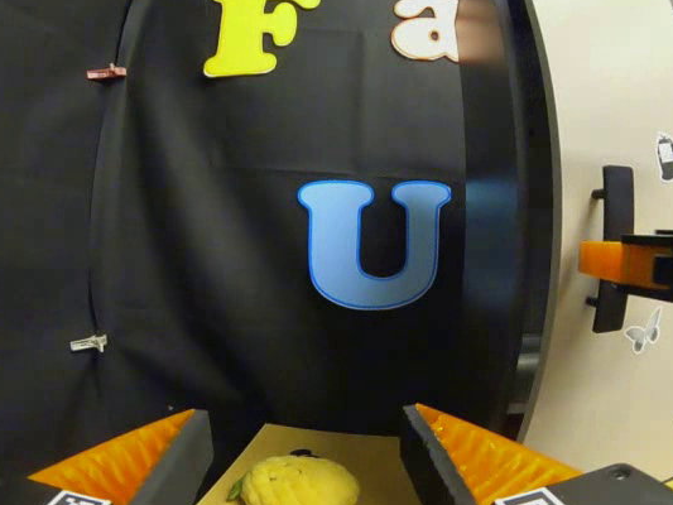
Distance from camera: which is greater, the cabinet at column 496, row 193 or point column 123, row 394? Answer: point column 123, row 394
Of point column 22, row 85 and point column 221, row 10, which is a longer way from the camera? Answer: point column 221, row 10
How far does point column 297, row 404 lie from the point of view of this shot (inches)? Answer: approximately 34.9 inches
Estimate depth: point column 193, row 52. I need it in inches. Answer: approximately 32.3 inches
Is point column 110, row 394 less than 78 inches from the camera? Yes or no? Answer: yes
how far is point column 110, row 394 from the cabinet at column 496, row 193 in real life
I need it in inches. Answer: approximately 38.5 inches
